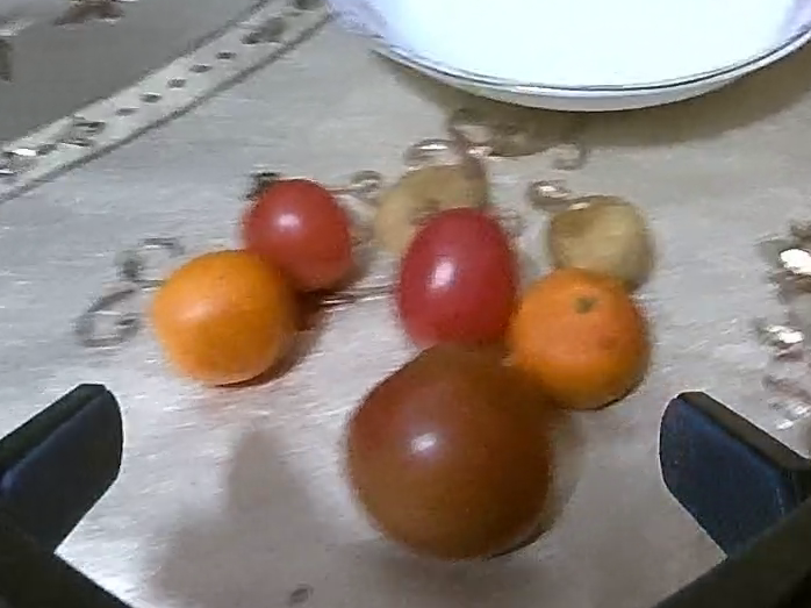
> Please work out how wide the large dark tomato at (x=449, y=446) is.
A. 5.6 cm B. 7.9 cm C. 11.2 cm D. 4.0 cm
D. 4.0 cm
> Tell me the distance from the camera to the small orange fruit at (x=578, y=326).
A. 9.6 cm B. 18.4 cm
B. 18.4 cm
> How far is the small orange fruit at (x=578, y=326) away from the dark red tomato at (x=454, y=294)?
A. 4.0 cm B. 2.8 cm
B. 2.8 cm
